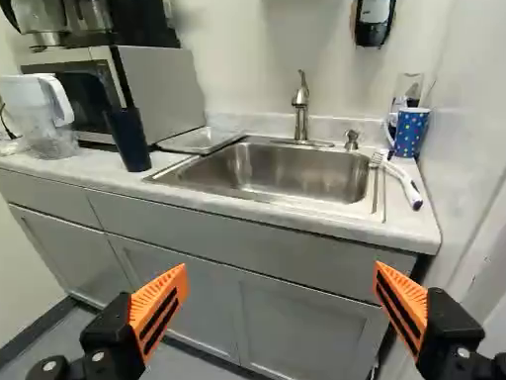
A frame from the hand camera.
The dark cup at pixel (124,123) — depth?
I'd estimate 0.598 meters.
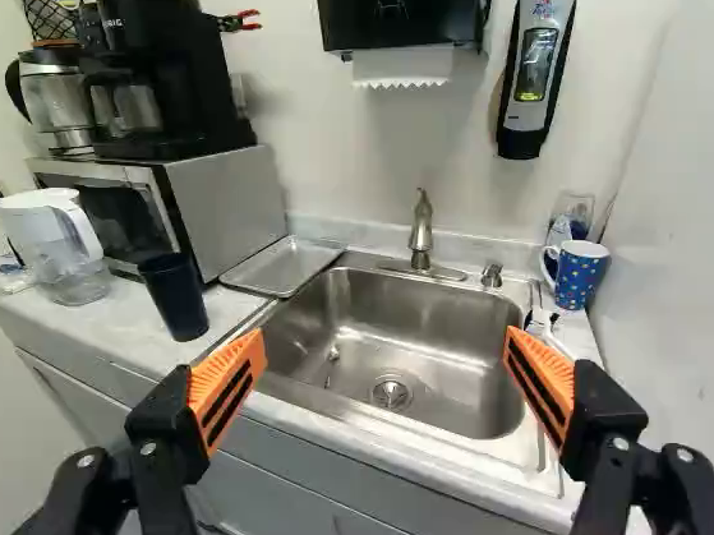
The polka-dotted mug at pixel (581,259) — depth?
I'd estimate 0.610 meters.
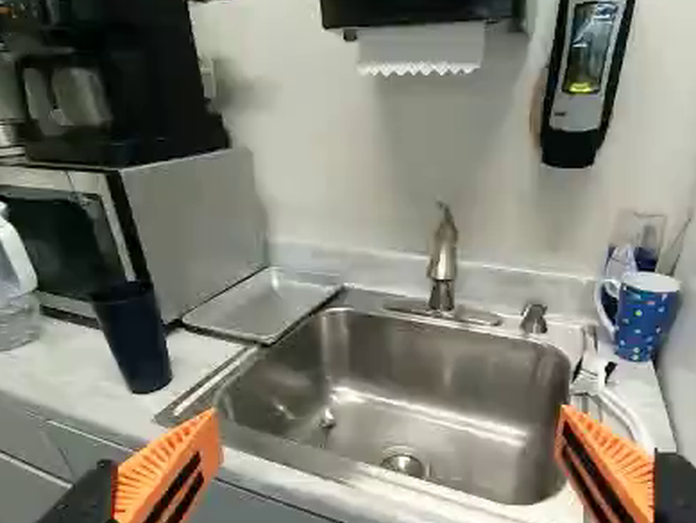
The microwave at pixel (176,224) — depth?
I'd estimate 0.794 meters.
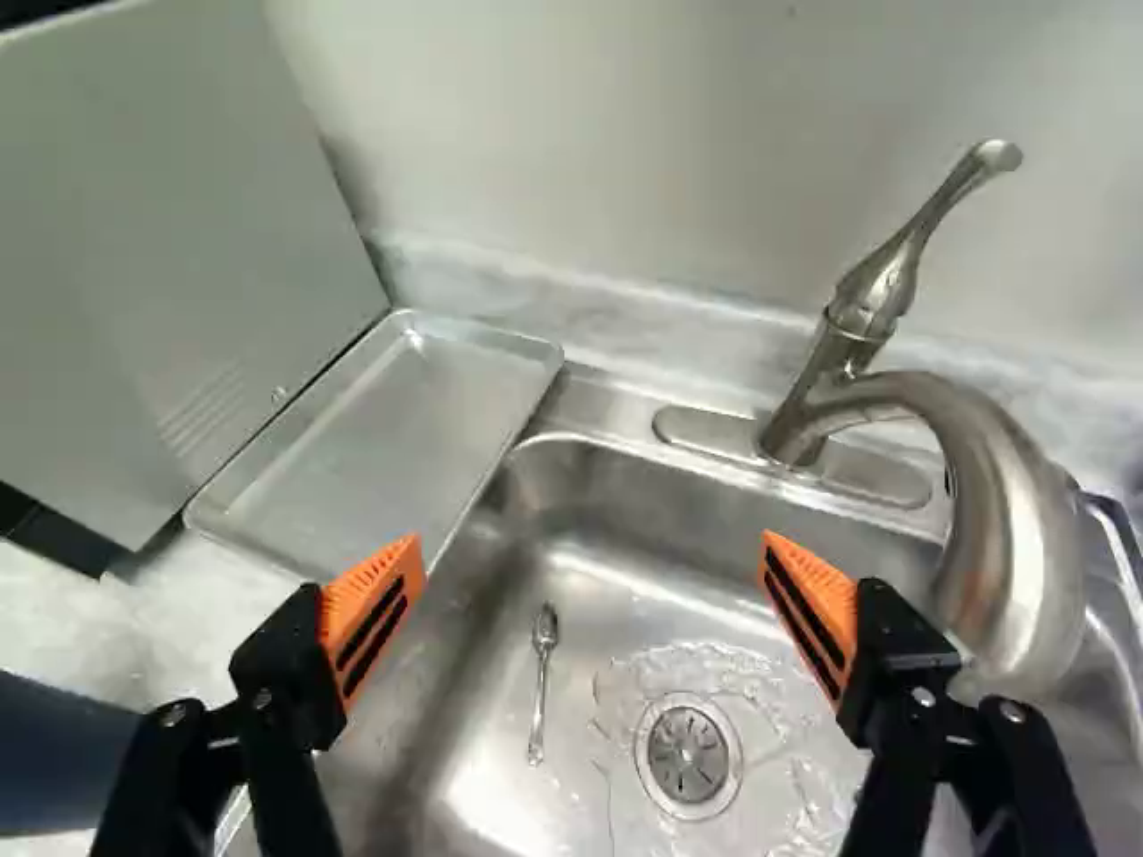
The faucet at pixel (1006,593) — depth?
I'd estimate 0.153 meters.
